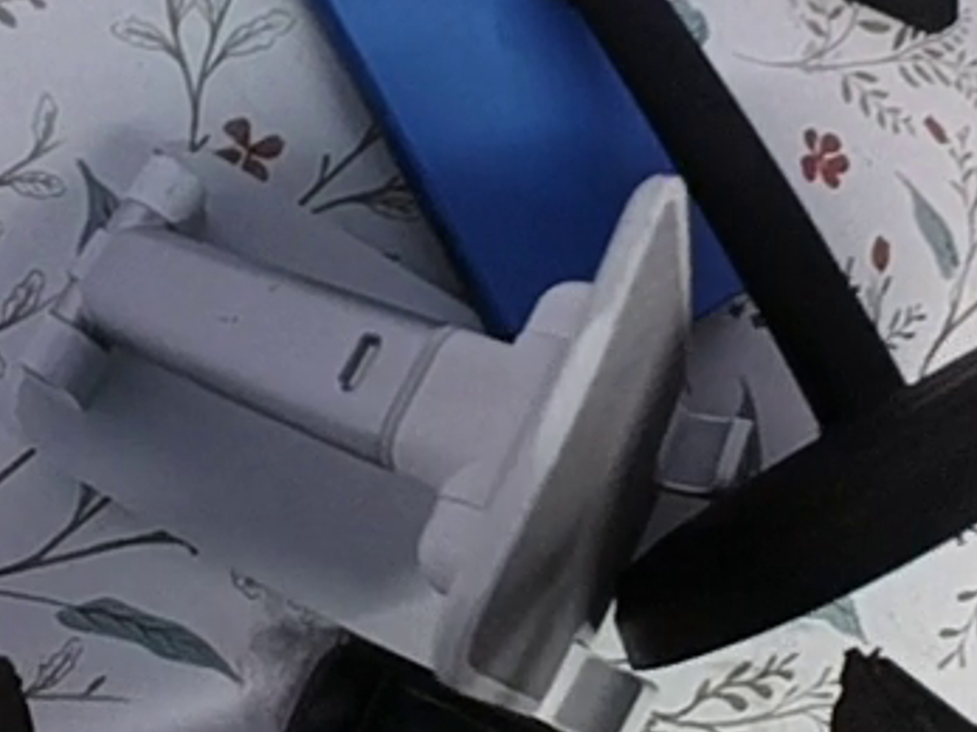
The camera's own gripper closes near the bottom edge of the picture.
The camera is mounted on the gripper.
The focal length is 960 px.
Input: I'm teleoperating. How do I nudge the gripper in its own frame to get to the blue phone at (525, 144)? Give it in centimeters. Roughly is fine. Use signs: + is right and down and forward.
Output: 2, -2, 13
